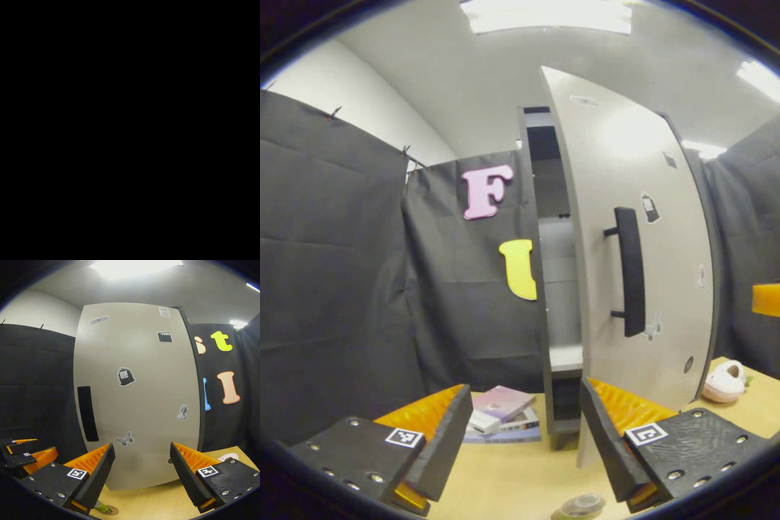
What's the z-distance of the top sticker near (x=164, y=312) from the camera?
333 millimetres

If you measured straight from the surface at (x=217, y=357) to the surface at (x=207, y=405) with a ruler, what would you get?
536 millimetres

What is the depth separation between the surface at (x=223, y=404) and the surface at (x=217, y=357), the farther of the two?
115 millimetres

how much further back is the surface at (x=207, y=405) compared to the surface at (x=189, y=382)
413 millimetres

